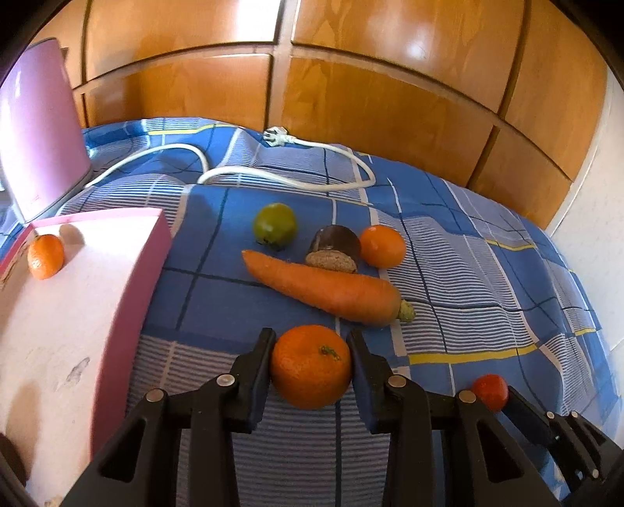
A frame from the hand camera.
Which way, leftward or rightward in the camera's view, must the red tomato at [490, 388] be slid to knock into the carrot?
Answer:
Leftward
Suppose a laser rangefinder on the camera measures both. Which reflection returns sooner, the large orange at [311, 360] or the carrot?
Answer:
The large orange
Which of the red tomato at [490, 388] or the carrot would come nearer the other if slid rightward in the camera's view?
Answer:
The carrot
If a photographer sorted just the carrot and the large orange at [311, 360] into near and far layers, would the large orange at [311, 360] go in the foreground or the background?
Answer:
The foreground
